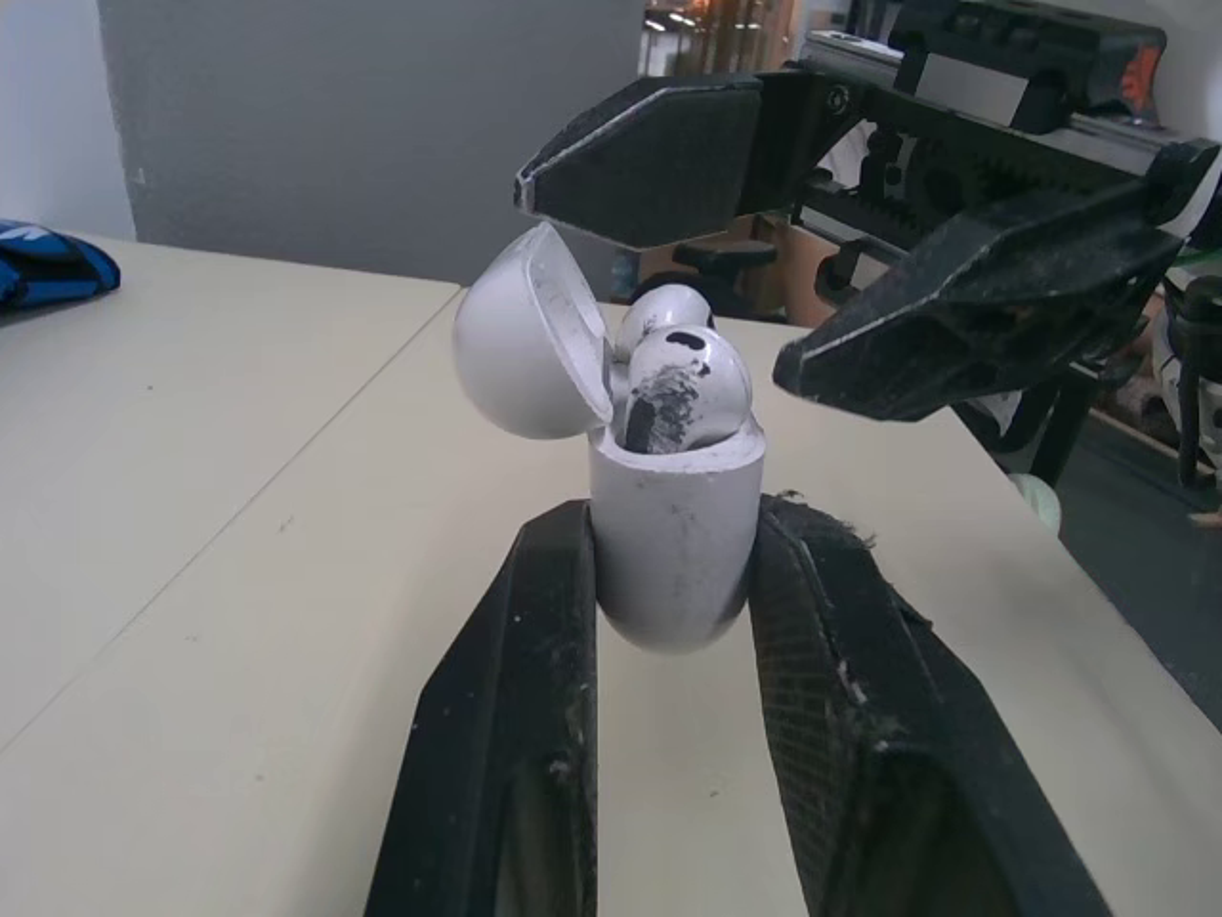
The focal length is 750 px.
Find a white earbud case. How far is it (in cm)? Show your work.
Pixel: (671, 528)
Edges: (510, 247), (738, 609)
Size in pixels = sqrt((738 - 510)^2 + (609 - 247)^2) = 428 px
True size ≈ 4.8 cm
Distance = focal length * true size / size in pixels = 750 * 4.8 / 428 = 8.4 cm
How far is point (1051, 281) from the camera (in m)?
0.103
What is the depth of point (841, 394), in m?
0.096
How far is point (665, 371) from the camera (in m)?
0.079
